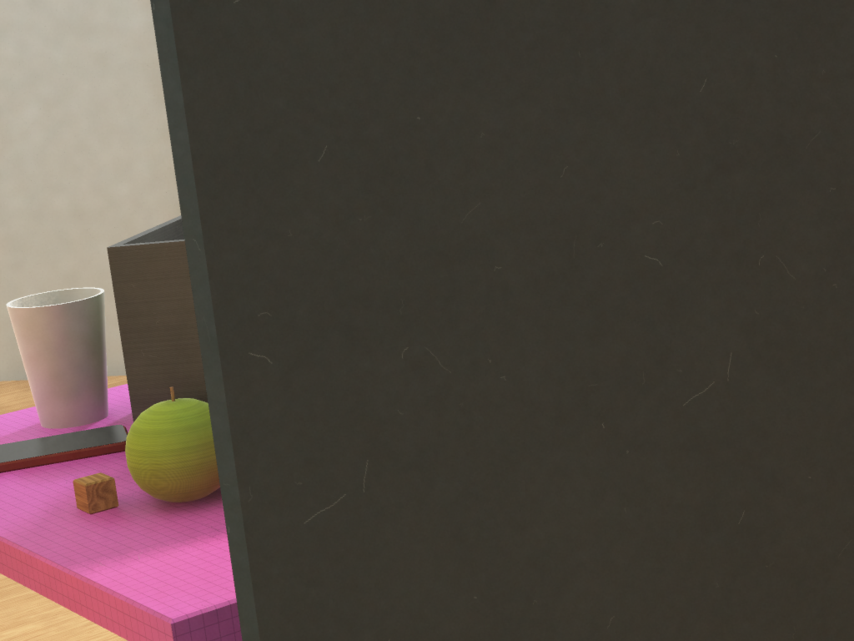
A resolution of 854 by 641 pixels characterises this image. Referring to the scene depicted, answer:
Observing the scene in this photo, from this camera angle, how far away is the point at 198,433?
126.3cm

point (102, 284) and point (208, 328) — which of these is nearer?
point (208, 328)

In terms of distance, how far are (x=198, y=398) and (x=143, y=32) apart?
13.358 ft

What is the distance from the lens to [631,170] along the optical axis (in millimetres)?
1053

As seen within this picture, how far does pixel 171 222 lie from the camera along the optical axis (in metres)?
1.508

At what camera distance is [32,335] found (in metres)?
1.548

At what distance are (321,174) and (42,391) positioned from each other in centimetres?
70.4

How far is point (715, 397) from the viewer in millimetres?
1107

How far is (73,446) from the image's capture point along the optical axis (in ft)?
4.809

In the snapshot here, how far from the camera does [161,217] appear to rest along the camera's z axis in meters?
5.434

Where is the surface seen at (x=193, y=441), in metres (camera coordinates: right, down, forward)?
(-0.162, 0.084, 1.260)

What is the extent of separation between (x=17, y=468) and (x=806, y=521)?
632 millimetres

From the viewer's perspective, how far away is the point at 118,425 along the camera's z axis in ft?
4.988

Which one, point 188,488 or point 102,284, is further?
point 102,284

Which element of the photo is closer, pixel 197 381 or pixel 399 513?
pixel 399 513

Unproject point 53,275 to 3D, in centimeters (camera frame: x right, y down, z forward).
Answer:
(-114.8, -13.7, 559.0)

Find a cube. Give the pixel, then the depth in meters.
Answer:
(95, 493), 1.290 meters

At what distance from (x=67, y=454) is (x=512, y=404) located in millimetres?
550
